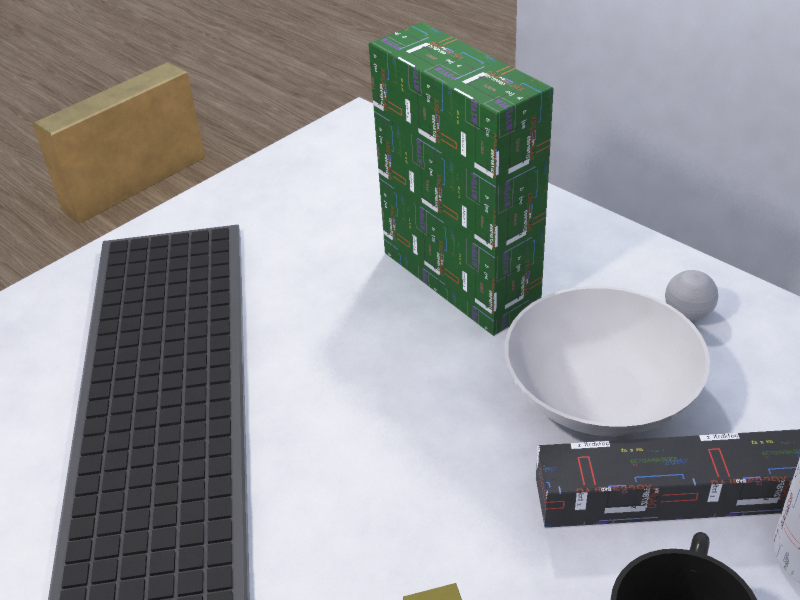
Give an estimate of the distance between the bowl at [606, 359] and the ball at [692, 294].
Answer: ~8.9cm.
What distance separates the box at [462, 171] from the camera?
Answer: ~75.1cm.
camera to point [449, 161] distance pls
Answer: ~76.0cm.
